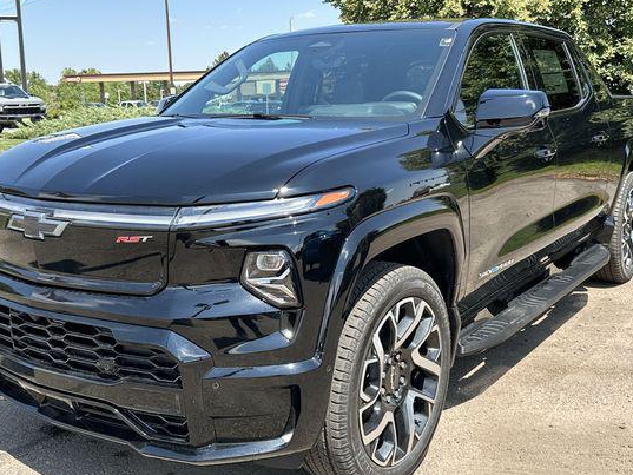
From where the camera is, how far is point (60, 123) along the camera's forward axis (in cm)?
1677

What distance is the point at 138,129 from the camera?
3.12 metres

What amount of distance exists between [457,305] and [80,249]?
1.73m

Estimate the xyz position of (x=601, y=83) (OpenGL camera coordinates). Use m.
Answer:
(2.17, 1.18, -5.35)

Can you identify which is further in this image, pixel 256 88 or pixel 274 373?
pixel 256 88

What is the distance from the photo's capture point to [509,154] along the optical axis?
3493 millimetres

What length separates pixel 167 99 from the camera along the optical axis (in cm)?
439

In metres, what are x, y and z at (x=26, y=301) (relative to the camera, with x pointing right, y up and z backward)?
(-1.04, -0.23, -2.51)

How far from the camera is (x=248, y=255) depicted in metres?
2.24

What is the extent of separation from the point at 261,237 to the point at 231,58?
2.35 metres

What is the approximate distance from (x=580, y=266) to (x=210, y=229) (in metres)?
3.13

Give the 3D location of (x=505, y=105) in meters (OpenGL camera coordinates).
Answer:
(0.85, 0.59, -3.15)

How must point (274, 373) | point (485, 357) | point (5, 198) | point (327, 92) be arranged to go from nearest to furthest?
point (274, 373) < point (5, 198) < point (327, 92) < point (485, 357)

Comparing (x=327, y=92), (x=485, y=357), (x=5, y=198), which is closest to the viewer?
(x=5, y=198)

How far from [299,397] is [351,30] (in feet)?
7.80

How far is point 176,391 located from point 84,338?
1.33ft

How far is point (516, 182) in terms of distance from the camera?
3555 mm

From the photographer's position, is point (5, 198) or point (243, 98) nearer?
point (5, 198)

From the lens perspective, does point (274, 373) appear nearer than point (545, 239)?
Yes

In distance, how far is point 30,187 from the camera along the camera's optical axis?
8.47ft

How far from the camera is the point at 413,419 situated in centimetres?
288

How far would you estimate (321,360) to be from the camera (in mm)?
2320

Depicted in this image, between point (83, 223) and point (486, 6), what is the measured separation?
16.3 metres
